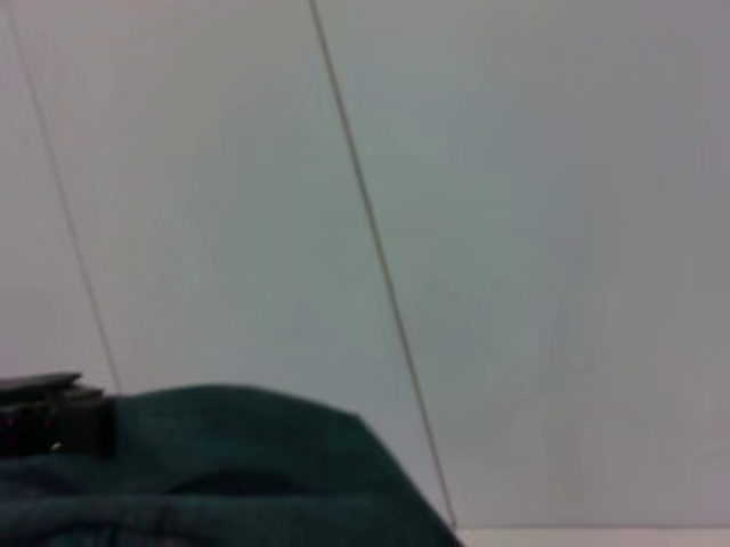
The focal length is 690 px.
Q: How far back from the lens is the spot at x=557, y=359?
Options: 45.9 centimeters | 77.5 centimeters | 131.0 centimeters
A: 45.9 centimeters
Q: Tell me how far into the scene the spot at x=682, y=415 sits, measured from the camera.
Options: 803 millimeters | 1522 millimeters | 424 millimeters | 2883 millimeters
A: 424 millimeters
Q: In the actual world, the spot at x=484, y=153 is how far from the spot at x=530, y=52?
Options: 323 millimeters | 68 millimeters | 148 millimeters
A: 68 millimeters
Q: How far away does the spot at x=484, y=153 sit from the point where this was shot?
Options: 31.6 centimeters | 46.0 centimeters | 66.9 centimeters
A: 46.0 centimeters
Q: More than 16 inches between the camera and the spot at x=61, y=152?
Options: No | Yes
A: Yes
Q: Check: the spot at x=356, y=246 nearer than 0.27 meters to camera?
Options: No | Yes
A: No
